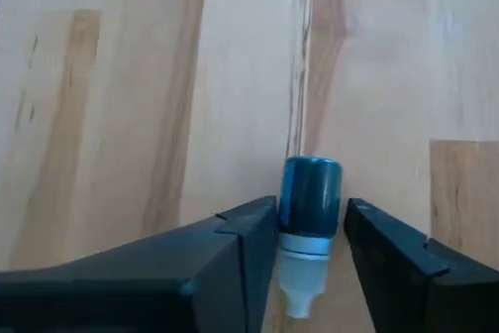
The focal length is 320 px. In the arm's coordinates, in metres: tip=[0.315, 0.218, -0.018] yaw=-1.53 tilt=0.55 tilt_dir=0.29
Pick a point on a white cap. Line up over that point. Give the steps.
White cap: pixel (303, 272)
Going straight down, the gripper lands at: (317, 208)
Gap right in the picture ≈ -0.002 m
Gap up in the picture ≈ -0.016 m
Picture right, in the arm's axes = (cos(yaw), sin(yaw)) = (cos(-1.53), sin(-1.53)) = (0.041, -0.999)
Picture up, in the arm's axes = (-sin(yaw), cos(yaw)) = (0.999, 0.041)
Move = gap right × picture right + gap up × picture up = -0.002 × (0.041, -0.999) + (-0.016) × (0.999, 0.041) = (-0.016, 0.001) m
New position = tip + move = (0.315, 0.218) + (-0.016, 0.001) = (0.299, 0.219) m
Distance to move = √((-0.016)² + 0.001²) = 0.016 m
Lined up before the move (within 0.02 m)? 0.016 < 0.02, so yes
